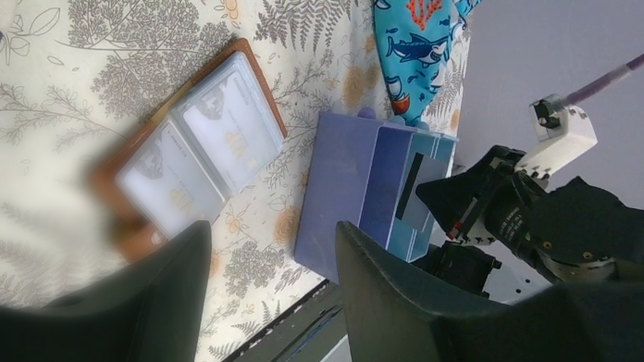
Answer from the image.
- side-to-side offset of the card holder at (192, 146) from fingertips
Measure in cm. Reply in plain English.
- About 6.3 centimetres to the left, I think.
